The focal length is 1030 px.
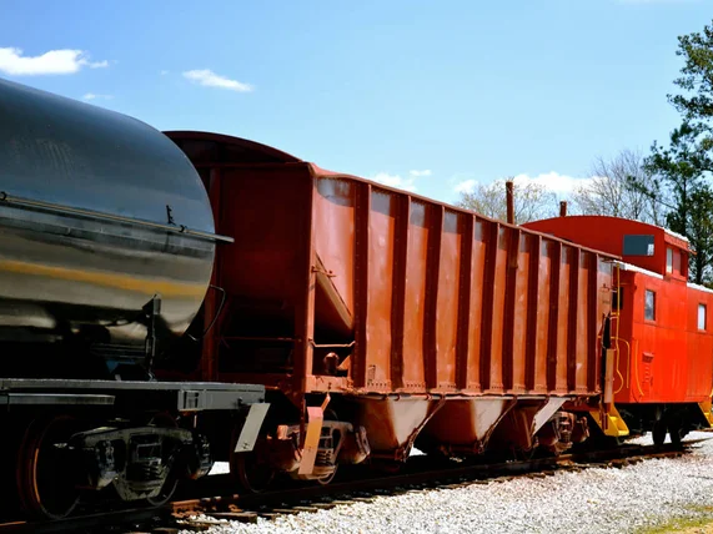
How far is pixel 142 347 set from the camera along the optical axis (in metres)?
8.36

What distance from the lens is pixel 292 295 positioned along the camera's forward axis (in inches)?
400

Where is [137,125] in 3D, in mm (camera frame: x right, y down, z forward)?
(-1840, -1193, 8691)

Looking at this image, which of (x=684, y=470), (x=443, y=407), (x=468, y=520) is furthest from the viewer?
(x=684, y=470)

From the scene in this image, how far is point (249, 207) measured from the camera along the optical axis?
10.4 metres

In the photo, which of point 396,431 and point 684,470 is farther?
point 684,470

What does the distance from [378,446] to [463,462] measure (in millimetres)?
4412

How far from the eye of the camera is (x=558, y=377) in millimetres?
15333

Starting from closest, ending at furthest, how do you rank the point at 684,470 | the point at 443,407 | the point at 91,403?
1. the point at 91,403
2. the point at 443,407
3. the point at 684,470

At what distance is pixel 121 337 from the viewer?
812 cm

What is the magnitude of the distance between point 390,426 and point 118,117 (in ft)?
15.9

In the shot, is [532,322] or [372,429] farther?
[532,322]

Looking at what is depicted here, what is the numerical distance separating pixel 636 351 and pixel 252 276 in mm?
9255

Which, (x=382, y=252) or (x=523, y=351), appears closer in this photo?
(x=382, y=252)

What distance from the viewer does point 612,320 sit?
1722 centimetres

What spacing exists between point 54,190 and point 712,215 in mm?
35500

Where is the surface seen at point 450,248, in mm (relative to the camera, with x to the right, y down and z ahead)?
(1130, -218, 12477)

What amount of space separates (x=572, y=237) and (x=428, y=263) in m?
8.04

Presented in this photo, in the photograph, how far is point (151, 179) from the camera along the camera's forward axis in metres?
8.19

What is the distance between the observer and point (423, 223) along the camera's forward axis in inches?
472

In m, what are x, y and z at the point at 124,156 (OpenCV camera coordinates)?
(-1.80, -0.86, 8.00)

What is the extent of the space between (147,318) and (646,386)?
11.9m

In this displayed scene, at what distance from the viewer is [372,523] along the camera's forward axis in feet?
31.2
